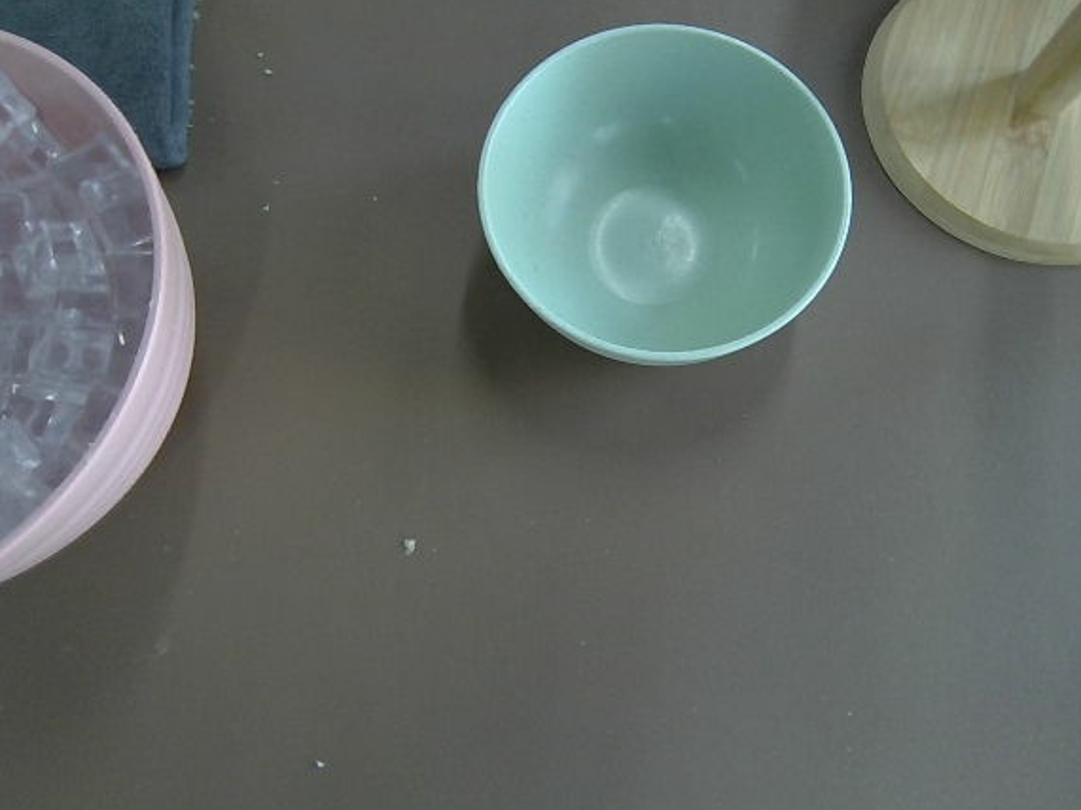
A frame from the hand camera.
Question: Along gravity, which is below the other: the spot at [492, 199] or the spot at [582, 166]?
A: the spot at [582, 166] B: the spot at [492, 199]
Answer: A

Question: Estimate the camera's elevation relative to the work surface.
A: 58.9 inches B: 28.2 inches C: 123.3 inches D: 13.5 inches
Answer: D

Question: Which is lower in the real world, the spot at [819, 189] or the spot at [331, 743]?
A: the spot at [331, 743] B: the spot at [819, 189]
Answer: A

